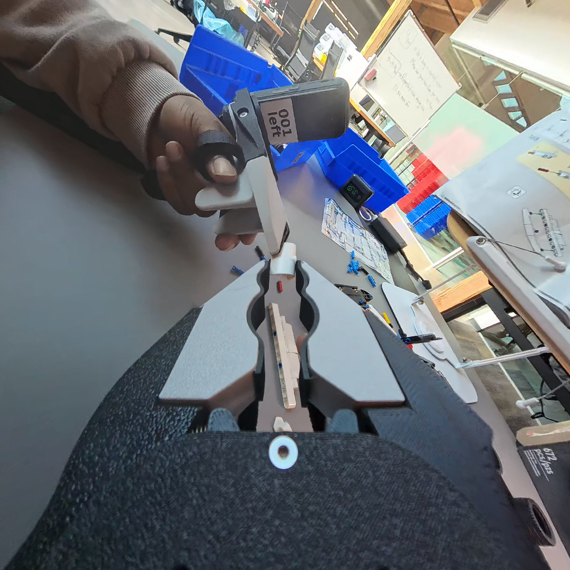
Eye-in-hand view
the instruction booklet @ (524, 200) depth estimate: 33.0 centimetres
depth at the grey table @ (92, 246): 18.6 centimetres
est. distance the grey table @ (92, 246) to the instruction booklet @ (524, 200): 50.9 centimetres
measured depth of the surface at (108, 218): 20.7 centimetres
